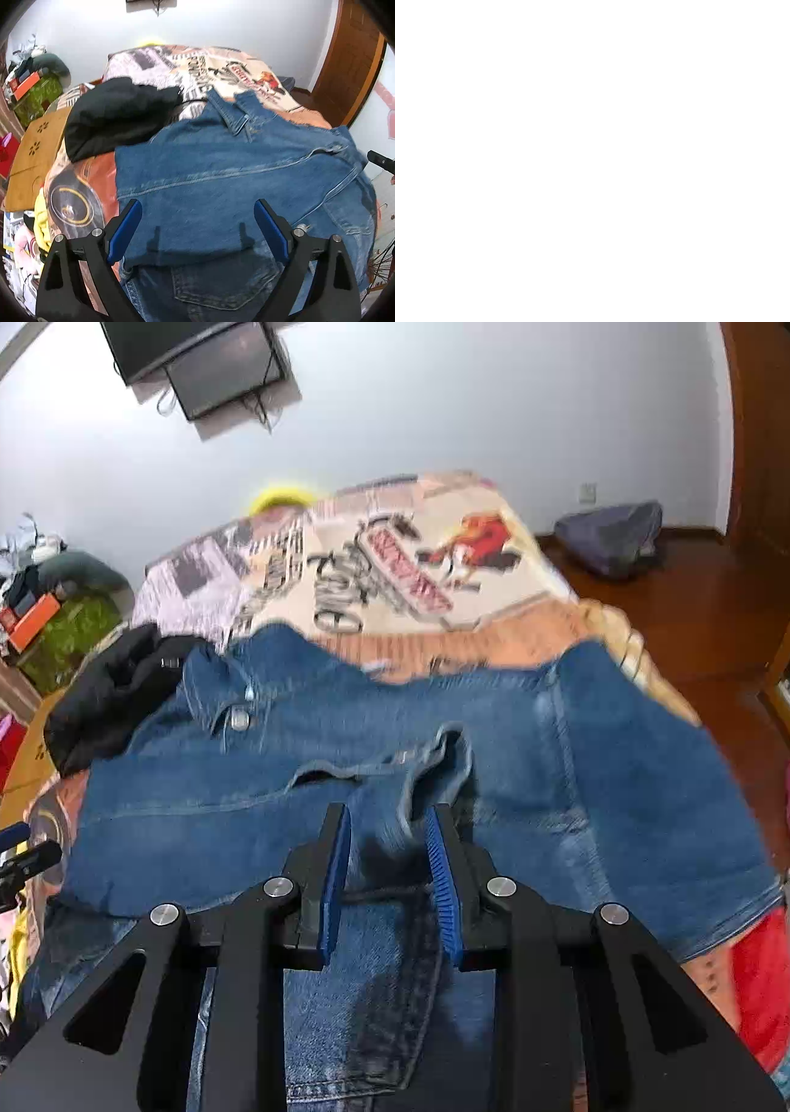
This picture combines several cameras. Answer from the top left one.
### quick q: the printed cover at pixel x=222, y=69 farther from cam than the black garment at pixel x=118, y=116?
Yes

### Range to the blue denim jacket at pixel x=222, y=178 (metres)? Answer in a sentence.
The distance between the lens and the blue denim jacket at pixel x=222, y=178 is 0.211 m.

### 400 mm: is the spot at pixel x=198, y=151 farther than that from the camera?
No

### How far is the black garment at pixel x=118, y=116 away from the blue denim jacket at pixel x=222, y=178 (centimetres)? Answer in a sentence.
Taking depth into account, the black garment at pixel x=118, y=116 and the blue denim jacket at pixel x=222, y=178 are 19.8 cm apart.

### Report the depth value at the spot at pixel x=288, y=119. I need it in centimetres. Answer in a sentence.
Along the camera's viewing axis, the spot at pixel x=288, y=119 is 37.8 cm out.

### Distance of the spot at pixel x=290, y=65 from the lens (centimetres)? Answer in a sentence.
Looking through the camera, the spot at pixel x=290, y=65 is about 133.9 cm away.

